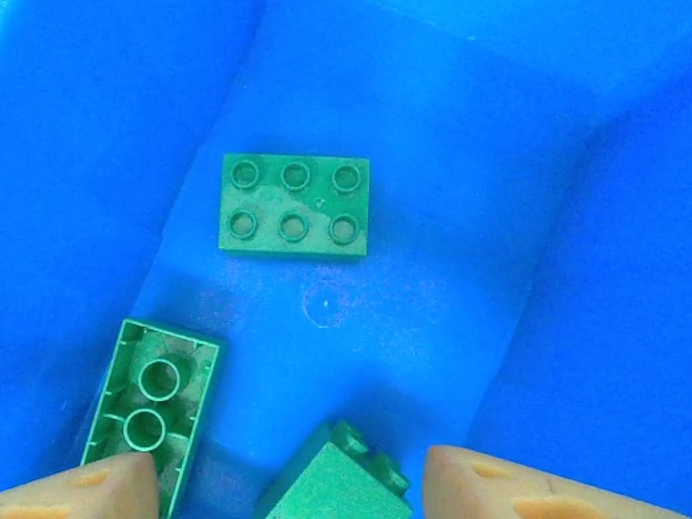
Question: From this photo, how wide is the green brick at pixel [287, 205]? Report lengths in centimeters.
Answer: Around 3.1 centimeters across.

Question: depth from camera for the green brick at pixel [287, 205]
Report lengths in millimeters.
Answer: Roughly 168 millimeters from the viewpoint.

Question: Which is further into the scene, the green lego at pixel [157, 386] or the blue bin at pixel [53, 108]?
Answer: Looks like the green lego.

